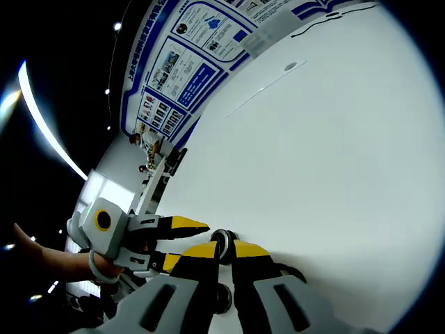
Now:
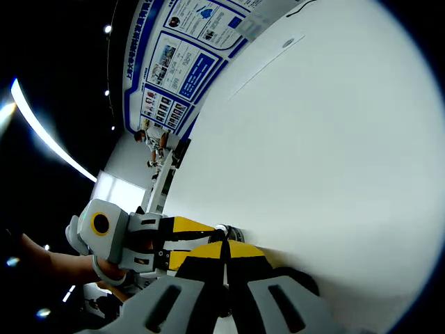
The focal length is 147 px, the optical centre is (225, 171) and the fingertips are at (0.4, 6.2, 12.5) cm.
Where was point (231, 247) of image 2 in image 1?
[237, 247]
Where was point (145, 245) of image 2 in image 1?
[141, 246]
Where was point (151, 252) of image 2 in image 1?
[147, 253]
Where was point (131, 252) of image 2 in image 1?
[128, 252]
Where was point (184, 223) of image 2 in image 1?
[183, 222]
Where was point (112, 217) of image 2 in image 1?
[114, 215]
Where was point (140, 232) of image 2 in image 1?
[138, 231]
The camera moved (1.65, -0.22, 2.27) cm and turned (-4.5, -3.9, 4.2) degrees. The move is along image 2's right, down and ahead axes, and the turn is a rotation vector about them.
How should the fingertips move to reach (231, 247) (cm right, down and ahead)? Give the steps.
Same point in image 1: (237, 247)
Lens distortion: small
Corrected for the turn = (237, 247) rotated by (4.5, 3.9, -4.2) degrees = (252, 232)
Parallax in x = 252 - 231 = 21 px
Pixels from centre = 252 - 225 = 27 px
Depth = (focal length × move right - pixels from centre × move ahead) / parallax = (147 × 1.65 - 27 × 2.27) / 21 = (242.55 - 61.29) / 21 = 181.26 / 21 = 8.6 cm
Right of the camera ≈ 0.4 cm
Down from the camera ≈ 4.9 cm
Offset = (right, down, depth) - fingertips = (0.4, 4.9, 8.6) - (0.4, 6.2, 12.5) = (0.0, -1.3, -3.9) cm
Is that point where the fingertips would close? maybe
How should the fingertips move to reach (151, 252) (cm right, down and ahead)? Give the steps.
Same point in image 1: (147, 253)
Lens distortion: too large to triangulate
Depth ≈ 13.5 cm
Right of the camera ≈ -8.4 cm
Down from the camera ≈ 9.2 cm
Offset = (right, down, depth) - fingertips = (-8.4, 9.2, 13.5) - (0.4, 6.2, 12.5) = (-8.8, 3.0, 1.0) cm
Is that point where the fingertips would close? no
